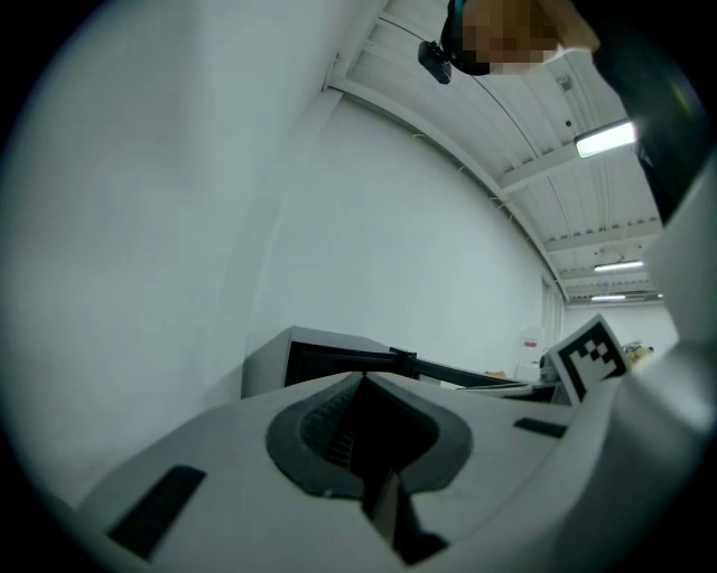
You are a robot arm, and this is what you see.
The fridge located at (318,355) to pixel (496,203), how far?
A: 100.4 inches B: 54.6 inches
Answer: A
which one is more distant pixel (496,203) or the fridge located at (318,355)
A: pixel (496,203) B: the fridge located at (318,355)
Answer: A
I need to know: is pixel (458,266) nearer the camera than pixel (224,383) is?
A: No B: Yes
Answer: A
